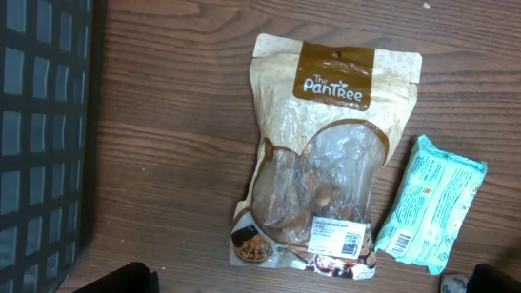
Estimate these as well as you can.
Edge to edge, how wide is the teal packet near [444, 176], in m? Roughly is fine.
0.07 m.
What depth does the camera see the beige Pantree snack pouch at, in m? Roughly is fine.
0.28 m.
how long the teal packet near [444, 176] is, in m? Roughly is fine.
0.12 m.
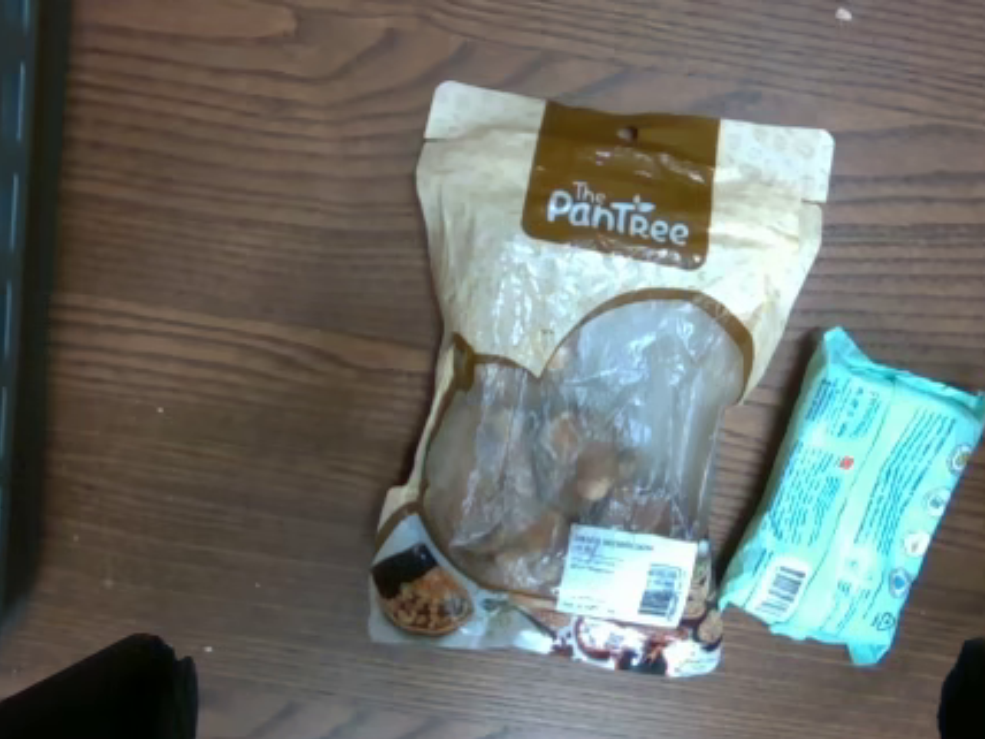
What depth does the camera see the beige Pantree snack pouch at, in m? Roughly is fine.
0.28 m.
